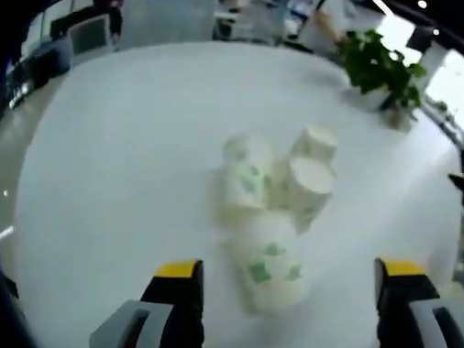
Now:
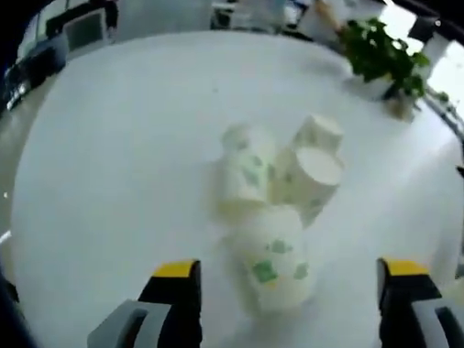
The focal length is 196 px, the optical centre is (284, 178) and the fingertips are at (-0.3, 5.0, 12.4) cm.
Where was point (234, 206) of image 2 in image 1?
[232, 212]
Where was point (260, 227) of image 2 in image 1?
[256, 232]
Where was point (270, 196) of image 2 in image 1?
[267, 203]
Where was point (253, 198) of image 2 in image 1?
[250, 205]
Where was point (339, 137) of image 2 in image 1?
[333, 149]
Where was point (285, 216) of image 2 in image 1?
[279, 222]
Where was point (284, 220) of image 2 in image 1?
[278, 225]
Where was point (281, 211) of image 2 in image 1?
[276, 217]
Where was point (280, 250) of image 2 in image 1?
[272, 253]
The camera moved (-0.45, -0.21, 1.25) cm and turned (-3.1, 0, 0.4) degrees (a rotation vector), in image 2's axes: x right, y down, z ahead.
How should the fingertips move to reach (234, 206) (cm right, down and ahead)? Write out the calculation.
Same point in image 1: (232, 212)
Lens distortion: small
Corrected for the turn = (232, 212) rotated by (3.1, 0, -0.4) degrees = (233, 202)
Shift in y = 202 - 206 = -4 px, too small to triangulate
Depth ≈ 18.5 cm
Right of the camera ≈ -4.9 cm
Down from the camera ≈ 2.8 cm
Offset = (right, down, depth) - fingertips = (-4.9, 2.8, 18.5) - (-0.3, 5.0, 12.4) = (-4.6, -2.2, 6.1) cm
Between the fingers? no
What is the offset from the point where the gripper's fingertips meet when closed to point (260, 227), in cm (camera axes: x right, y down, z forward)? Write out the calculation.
Same point in image 1: (256, 232)
Lens distortion: small
Corrected for the turn = (256, 232) rotated by (3.1, 0, -0.4) degrees = (257, 221)
Shift in y = 221 - 227 = -6 px, too small to triangulate
Depth ≈ 14.9 cm
Right of the camera = (x - centre x) × depth / focal length = (260 - 284) × 14.9 / 196 = -1.8 cm
Down from the camera = (y - centre y) × depth / focal length = (227 - 178) × 14.9 / 196 = 3.7 cm
Offset = (right, down, depth) - fingertips = (-1.8, 3.7, 14.9) - (-0.3, 5.0, 12.4) = (-1.5, -1.3, 2.5) cm
Between the fingers? no
